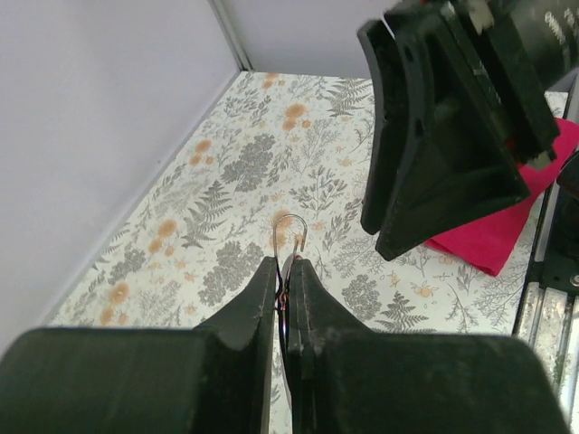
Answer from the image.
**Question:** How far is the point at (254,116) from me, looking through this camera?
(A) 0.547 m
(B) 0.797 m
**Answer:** B

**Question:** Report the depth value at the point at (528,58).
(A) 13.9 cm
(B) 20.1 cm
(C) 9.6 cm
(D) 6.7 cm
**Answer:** A

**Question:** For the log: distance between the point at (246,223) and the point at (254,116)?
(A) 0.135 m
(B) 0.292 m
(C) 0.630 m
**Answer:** B

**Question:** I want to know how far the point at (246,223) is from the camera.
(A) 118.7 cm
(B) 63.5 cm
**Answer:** B

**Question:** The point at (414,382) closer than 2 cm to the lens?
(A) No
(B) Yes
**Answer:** A

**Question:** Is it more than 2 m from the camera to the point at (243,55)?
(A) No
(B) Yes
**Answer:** A

